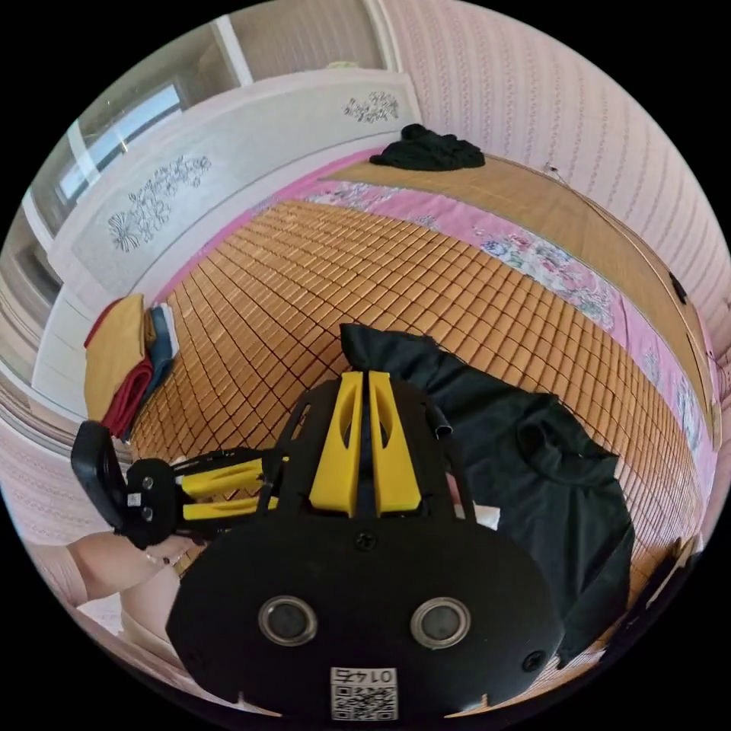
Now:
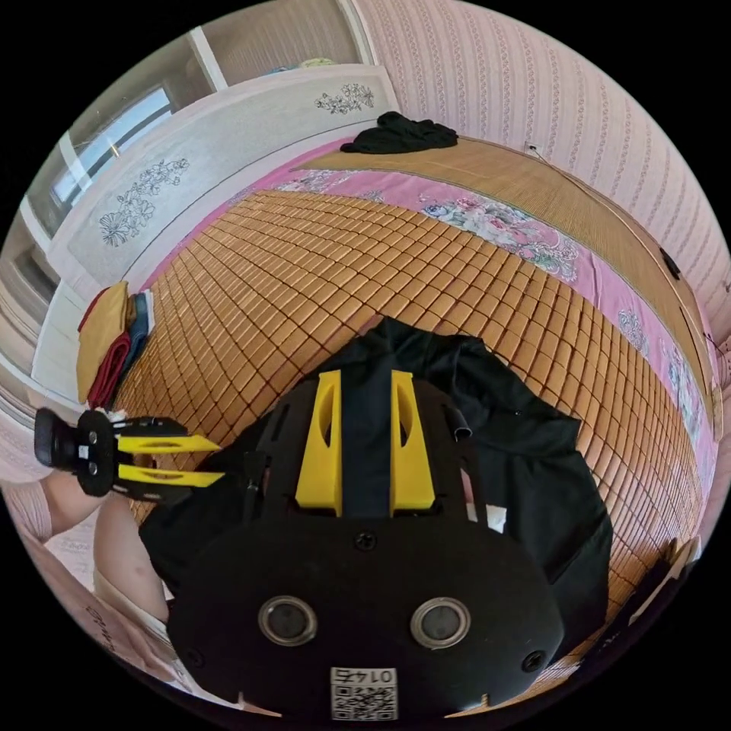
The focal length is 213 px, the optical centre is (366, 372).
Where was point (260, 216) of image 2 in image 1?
[298, 231]
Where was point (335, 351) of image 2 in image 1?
hidden
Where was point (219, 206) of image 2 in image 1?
[241, 214]
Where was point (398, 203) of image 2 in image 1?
[454, 234]
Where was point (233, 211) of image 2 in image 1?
[260, 221]
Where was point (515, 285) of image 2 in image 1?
[570, 336]
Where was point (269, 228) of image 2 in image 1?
[314, 247]
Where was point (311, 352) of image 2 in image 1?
hidden
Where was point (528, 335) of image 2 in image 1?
[583, 385]
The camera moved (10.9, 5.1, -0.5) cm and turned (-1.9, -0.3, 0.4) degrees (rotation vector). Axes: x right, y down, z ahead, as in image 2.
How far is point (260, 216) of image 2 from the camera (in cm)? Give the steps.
Same point in image 1: (298, 231)
Lens distortion: too large to triangulate
Depth by eye ≈ 41.4 cm
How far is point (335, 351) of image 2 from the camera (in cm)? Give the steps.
Same point in image 1: hidden, so can't triangulate
Depth by eye ≈ 22.3 cm
